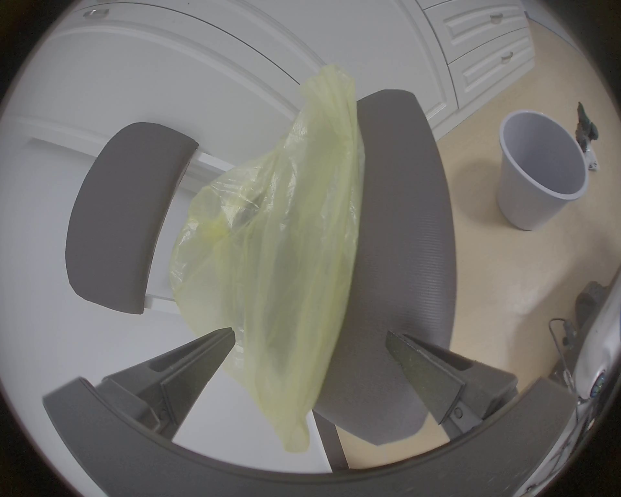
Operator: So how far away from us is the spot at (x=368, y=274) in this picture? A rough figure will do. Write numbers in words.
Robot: Thirteen centimetres.
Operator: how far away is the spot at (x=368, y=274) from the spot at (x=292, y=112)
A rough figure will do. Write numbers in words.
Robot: Forty-one centimetres.
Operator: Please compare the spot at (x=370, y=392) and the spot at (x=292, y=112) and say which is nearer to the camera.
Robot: The spot at (x=370, y=392).
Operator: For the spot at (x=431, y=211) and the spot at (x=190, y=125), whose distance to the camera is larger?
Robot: The spot at (x=190, y=125).
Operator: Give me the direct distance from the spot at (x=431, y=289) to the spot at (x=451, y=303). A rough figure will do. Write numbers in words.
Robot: Two centimetres.
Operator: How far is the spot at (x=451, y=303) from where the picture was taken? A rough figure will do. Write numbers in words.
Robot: Nine centimetres.
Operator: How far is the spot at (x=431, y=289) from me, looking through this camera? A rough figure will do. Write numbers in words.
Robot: Ten centimetres.
